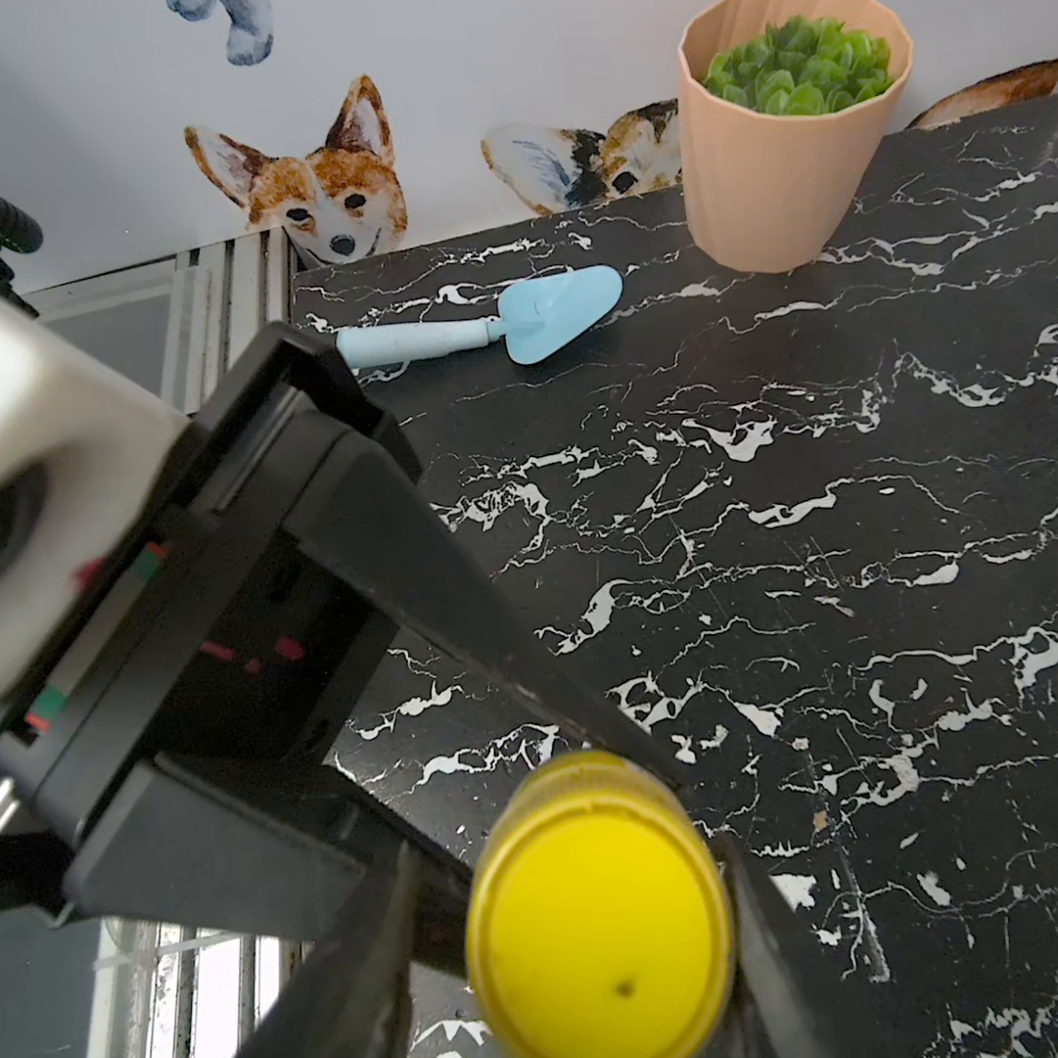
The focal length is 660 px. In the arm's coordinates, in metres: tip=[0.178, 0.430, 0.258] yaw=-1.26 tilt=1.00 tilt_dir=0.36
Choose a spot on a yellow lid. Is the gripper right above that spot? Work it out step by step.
Yellow lid: pixel (598, 932)
Going straight down, the gripper lands at: (570, 884)
Error right in the image ≈ 0.004 m
Error up in the image ≈ -0.006 m
Image right, in the arm's axes = (cos(yaw), sin(yaw)) = (cos(-1.26), sin(-1.26)) = (0.306, -0.952)
Image up, in the arm's axes = (-sin(yaw), cos(yaw)) = (0.952, 0.306)
Move = error right · image right + error up · image up = 0.004 · (0.306, -0.952) + (-0.006) · (0.952, 0.306) = (-0.004, -0.006) m
Goal = tip + move = (0.178, 0.430) + (-0.004, -0.006) = (0.174, 0.424) m
Distance to move = √((-0.004)² + (-0.006)²) = 0.007 m
Lined up (within 0.02 m)? 0.007 < 0.02, so yes
